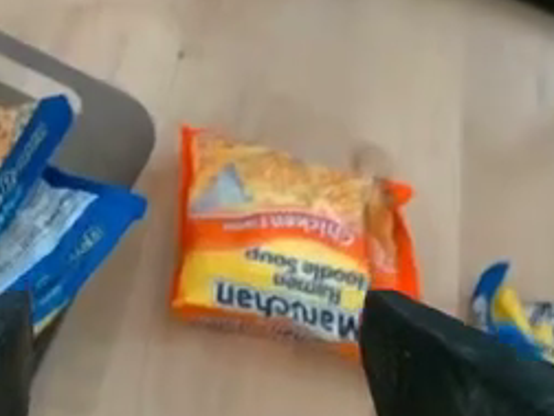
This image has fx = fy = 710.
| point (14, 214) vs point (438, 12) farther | point (438, 12) |
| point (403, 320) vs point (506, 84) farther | point (506, 84) |
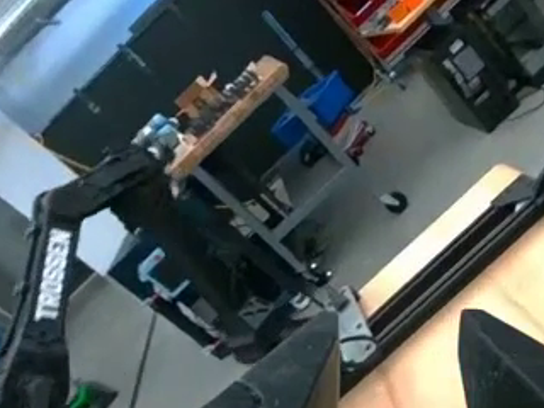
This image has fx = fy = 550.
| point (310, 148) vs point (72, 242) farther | point (310, 148) |
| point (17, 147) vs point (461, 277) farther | point (17, 147) |
